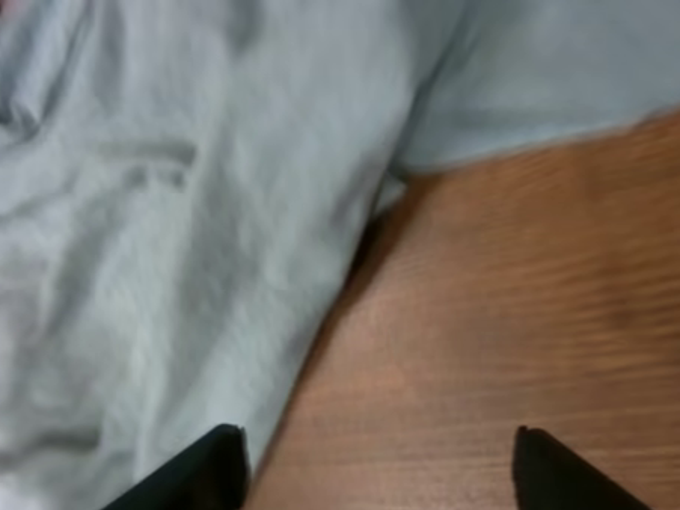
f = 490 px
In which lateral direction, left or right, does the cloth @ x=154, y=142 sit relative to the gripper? Left.
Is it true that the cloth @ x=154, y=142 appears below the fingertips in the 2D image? No.
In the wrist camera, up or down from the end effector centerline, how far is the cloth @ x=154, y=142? Up 33 mm.
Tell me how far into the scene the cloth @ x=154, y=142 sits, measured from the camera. 213 mm.
